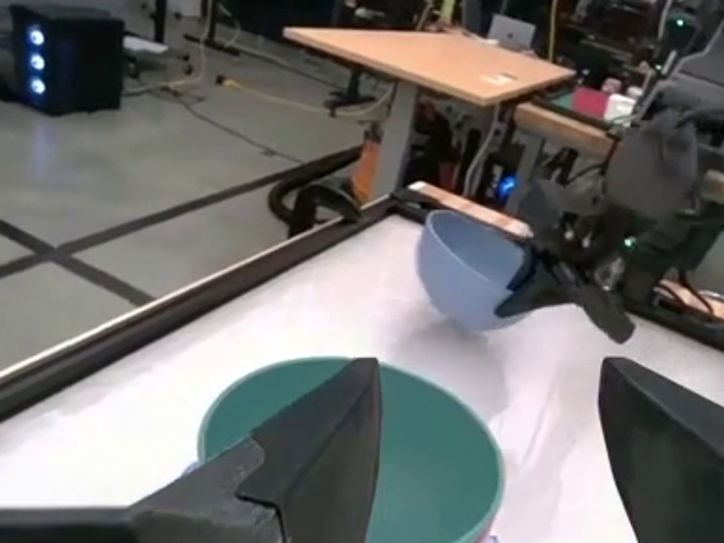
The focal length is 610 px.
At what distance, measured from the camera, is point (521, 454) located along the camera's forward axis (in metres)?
0.513

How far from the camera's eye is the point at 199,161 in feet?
10.649

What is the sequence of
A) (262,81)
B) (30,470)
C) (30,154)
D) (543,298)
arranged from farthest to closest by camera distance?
(262,81)
(30,154)
(543,298)
(30,470)

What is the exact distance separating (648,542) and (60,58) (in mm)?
3595

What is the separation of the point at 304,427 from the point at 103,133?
351.6 cm

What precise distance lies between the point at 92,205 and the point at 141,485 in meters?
2.365

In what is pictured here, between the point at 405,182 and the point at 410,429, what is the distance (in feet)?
8.082

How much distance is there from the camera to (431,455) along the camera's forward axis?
0.303m

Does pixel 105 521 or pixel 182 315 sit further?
pixel 182 315

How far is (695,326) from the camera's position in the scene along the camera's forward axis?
30.07 inches

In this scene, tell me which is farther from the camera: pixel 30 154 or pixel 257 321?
pixel 30 154

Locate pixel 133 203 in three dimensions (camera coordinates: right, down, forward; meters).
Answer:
(-0.941, -0.283, 2.659)

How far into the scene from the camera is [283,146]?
12.321ft

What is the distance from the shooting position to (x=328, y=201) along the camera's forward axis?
2.745 feet

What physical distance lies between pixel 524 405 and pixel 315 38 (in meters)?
1.940

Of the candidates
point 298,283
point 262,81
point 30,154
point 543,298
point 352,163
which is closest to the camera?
point 543,298

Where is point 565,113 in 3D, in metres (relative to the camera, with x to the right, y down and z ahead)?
(0.735, -0.570, 2.120)

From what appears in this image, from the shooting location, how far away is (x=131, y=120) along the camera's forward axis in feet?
11.655

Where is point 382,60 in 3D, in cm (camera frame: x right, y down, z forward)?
(7.6, -72.1, 209.7)

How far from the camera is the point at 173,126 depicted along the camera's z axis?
362.3cm

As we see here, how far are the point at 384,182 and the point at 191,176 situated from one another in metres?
1.102

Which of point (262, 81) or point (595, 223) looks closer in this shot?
point (595, 223)

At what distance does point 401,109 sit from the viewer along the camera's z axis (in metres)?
2.294
